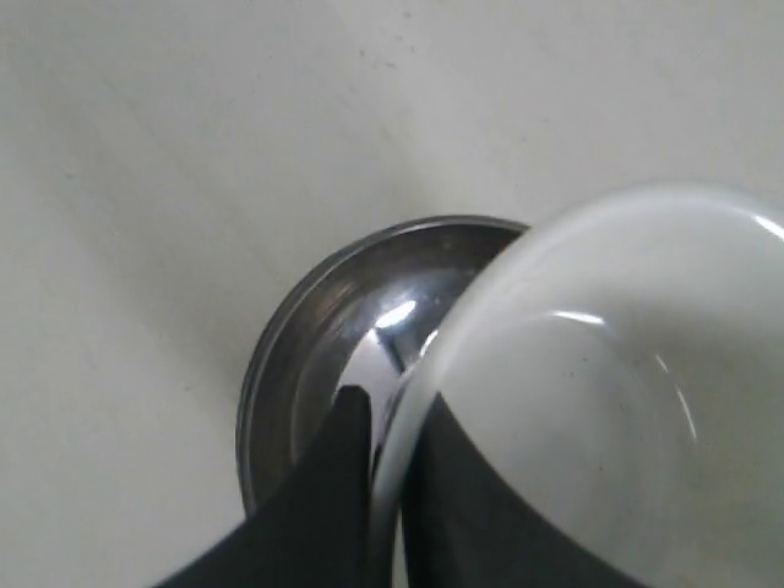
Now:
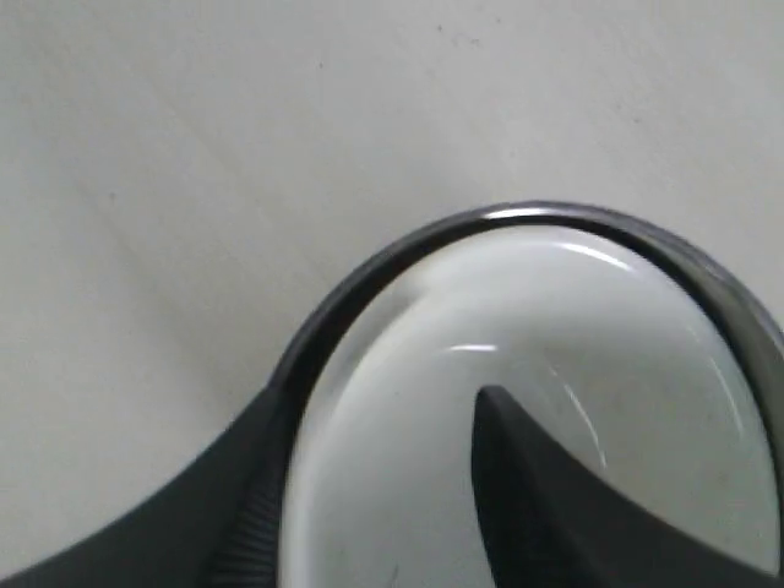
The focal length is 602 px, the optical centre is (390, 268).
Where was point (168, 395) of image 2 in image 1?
[115, 349]
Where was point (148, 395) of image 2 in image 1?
[98, 348]
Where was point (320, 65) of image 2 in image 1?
[259, 73]
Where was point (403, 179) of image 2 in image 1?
[327, 176]
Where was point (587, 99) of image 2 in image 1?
[485, 118]
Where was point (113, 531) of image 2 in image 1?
on the gripper
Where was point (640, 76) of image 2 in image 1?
[529, 101]
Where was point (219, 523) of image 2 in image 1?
on the gripper
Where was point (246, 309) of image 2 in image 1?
[186, 279]
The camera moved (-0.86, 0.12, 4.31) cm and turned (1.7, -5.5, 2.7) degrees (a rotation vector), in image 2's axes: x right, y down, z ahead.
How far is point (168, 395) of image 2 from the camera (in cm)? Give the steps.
In image 1: (115, 349)
Lens distortion: small
Without the rotation = (115, 349) rotated by (-1.7, 5.5, -2.7) degrees = (185, 375)
Shift in y = 375 − 395 = -20 px
Pixels from centre = 375 − 268 = 107 px
Depth = (focal length × move down − pixels from centre × move ahead) / shift = (602 × 0.12 − 107 × 4.31) / (-20) = (72.24 − 461.17) / (-20) = -388.93 / (-20) = 19.4 cm
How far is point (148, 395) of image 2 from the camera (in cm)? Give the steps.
In image 1: (98, 348)
Lens distortion: small
Without the rotation = (98, 348) rotated by (-1.7, 5.5, -2.7) degrees = (170, 375)
Shift in x = 170 − 148 = 22 px
Pixels from centre = 170 − 390 = -220 px
Depth = (focal length × move right − pixels from centre × move ahead) / shift = (602 × (-0.86) − (-220) × 4.31) / 22 = (-517.72 − (-948.2)) / 22 = 430.48 / 22 = 19.6 cm
